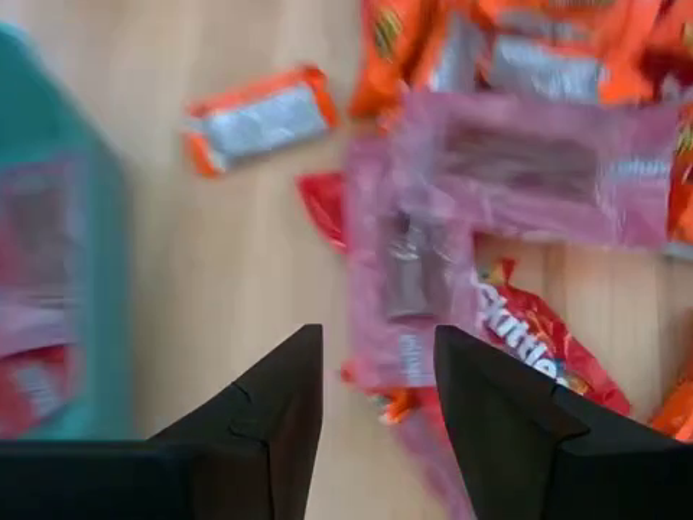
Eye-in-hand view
Between the pink-purple wrapper @ (406, 275) and pixel (191, 315), the lens is nearest to the pink-purple wrapper @ (406, 275).
The distance between the lens and pixel (20, 204) is 24.1 centimetres.
The image puts pixel (660, 367) at a depth of 19.3 centimetres.
The estimated depth of pixel (588, 253) from the camera is 20.7 centimetres.
From where the picture was taken, pixel (35, 265) is about 22.7 centimetres away.
From the lens, pixel (625, 279) is about 20.3 centimetres away.
The camera depth at pixel (6, 330) is 22.1 centimetres.
